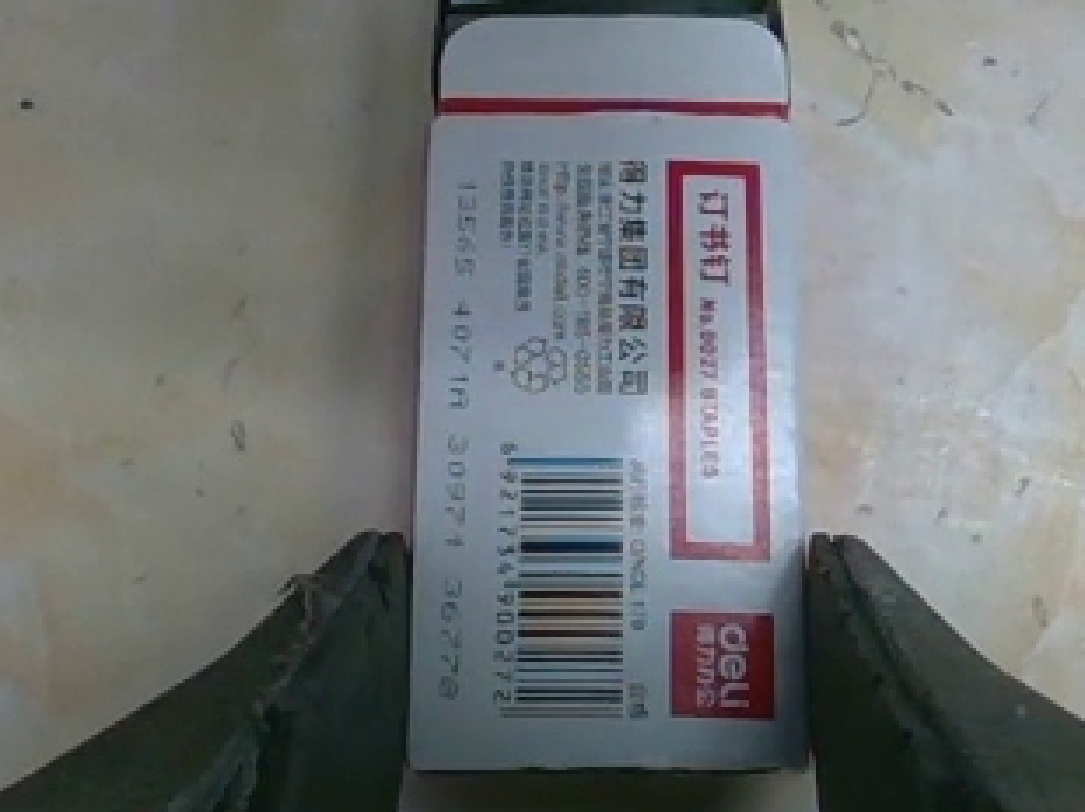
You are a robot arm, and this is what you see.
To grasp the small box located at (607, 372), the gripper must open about 37 millimeters.
